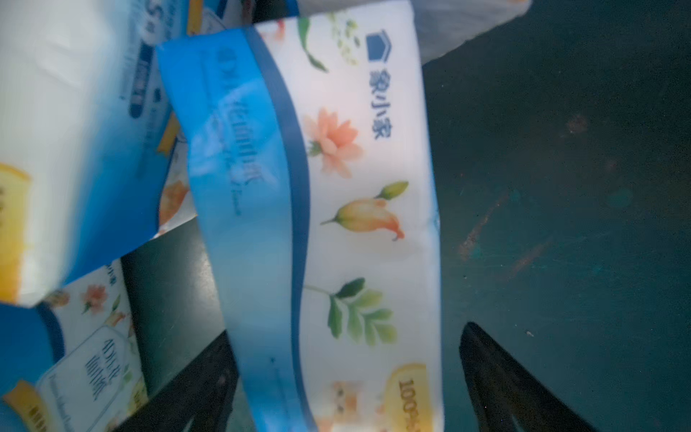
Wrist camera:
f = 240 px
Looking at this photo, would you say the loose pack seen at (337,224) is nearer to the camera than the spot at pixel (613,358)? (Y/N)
Y.
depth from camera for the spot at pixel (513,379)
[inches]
It's 2.6in away.
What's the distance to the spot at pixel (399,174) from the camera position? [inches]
It's roughly 2.6in from the lens.
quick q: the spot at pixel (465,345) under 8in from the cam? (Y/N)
Y.
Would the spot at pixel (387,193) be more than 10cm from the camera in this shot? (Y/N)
N.
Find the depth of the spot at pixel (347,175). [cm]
Roughly 6.5cm.
